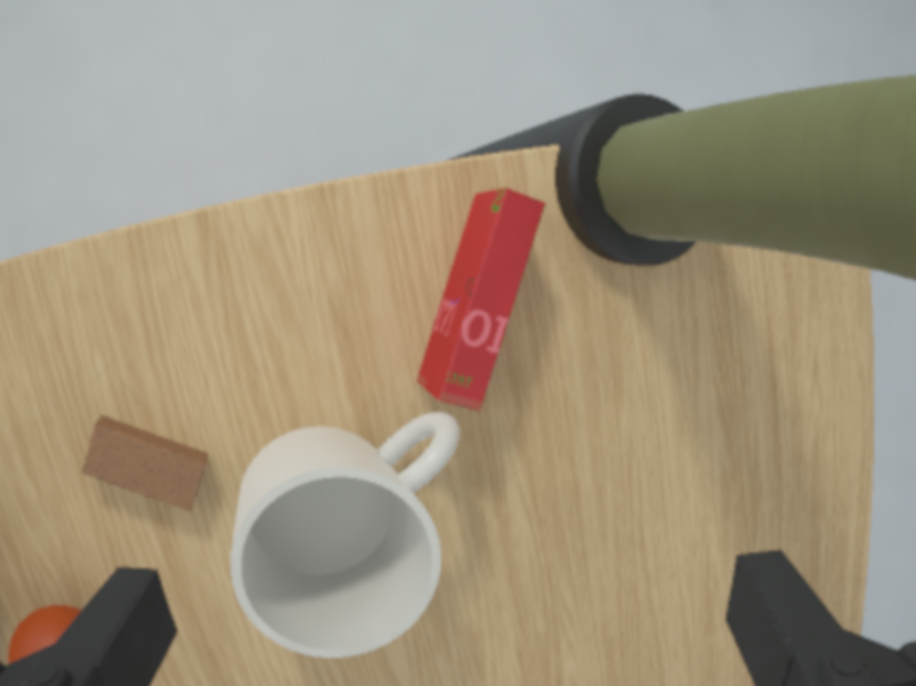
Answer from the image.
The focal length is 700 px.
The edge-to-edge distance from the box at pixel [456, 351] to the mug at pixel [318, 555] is 0.5 centimeters.
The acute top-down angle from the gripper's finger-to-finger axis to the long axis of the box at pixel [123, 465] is 26°.
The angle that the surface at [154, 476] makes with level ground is 0°.
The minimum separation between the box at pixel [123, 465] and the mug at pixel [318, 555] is 1.9 centimeters.
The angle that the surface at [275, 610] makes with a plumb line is 2°.
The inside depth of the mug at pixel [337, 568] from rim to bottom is 6.6 centimeters.
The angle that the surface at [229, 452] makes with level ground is 0°.
